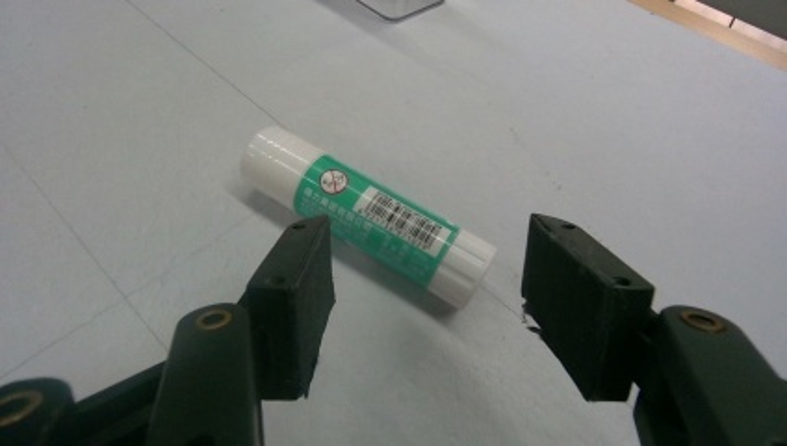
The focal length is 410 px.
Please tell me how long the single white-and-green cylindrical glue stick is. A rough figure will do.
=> ~97 millimeters
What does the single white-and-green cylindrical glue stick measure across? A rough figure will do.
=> ~23 millimeters
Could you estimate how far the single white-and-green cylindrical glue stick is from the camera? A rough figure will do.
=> ~138 millimeters
